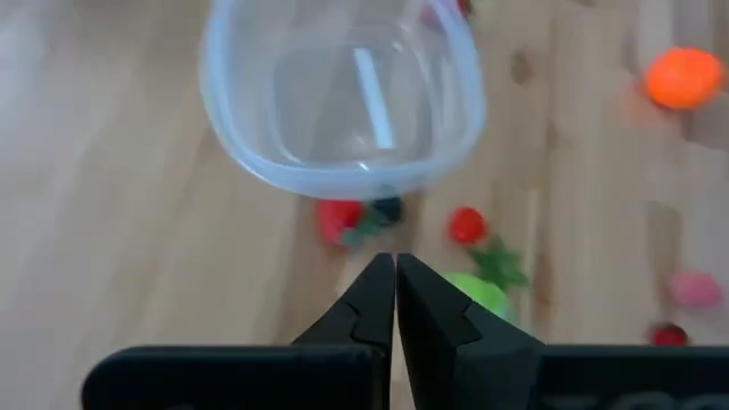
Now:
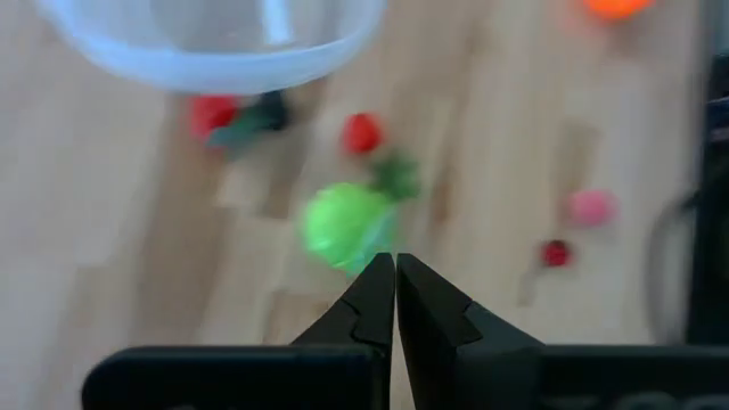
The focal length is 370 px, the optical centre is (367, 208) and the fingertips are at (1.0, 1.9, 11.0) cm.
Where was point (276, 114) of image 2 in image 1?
[390, 213]
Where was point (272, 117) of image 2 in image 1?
[386, 216]
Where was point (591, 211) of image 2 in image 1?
[695, 293]
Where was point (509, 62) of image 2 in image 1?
[586, 155]
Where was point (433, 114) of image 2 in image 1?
[525, 205]
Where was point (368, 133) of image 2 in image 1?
[472, 225]
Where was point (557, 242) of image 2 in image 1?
[666, 326]
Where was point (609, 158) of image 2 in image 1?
[699, 240]
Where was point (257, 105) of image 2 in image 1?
[374, 205]
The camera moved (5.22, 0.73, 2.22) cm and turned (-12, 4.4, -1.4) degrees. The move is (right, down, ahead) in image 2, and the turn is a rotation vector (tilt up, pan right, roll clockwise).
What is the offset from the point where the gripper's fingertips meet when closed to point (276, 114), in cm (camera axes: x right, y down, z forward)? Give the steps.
In image 1: (390, 213)
Lens distortion: small
Corrected for the turn = (390, 213) rotated by (12, -4.4, 1.4) degrees = (362, 135)
Parallax in x = 362 − 276 = 86 px
Pixels from centre = 362 − 367 = -5 px
Depth = (focal length × move right − pixels from centre × move ahead) / parallax = (370 × 5.22 − (-5) × 2.22) / 86 = (1931.4 − (-11.1)) / 86 = 1942.5 / 86 = 22.6 cm
Right of the camera = (x − centre x) × depth / focal length = (276 − 367) × 22.6 / 370 = -5.6 cm
Down from the camera = (y − centre y) × depth / focal length = (114 − 208) × 22.6 / 370 = -5.7 cm
From the fingertips = (right, down, depth) − fingertips = (-5.6, -5.7, 22.6) − (1.0, 1.9, 11.0) = (-6.6, -7.6, 11.6) cm
Between the fingers? no
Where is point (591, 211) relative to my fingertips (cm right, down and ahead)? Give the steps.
In image 1: (695, 293)
Lens distortion: small
Corrected for the turn = (695, 293) rotated by (12, -4.4, 1.4) degrees = (639, 218)
Parallax in x = 639 − 591 = 48 px
Pixels from centre = 639 − 367 = 272 px
Depth = (focal length × move right − pixels from centre × move ahead) / parallax = (370 × 5.22 − 272 × 2.22) / 48 = (1931.4 − 603.84) / 48 = 1327.56 / 48 = 27.7 cm
Right of the camera ≈ 17.0 cm
Down from the camera ≈ 0.2 cm
From the fingertips = (right, down, depth) − fingertips = (17.0, 0.2, 27.7) − (1.0, 1.9, 11.0) = (16.0, -1.7, 16.7) cm
Between the fingers? no
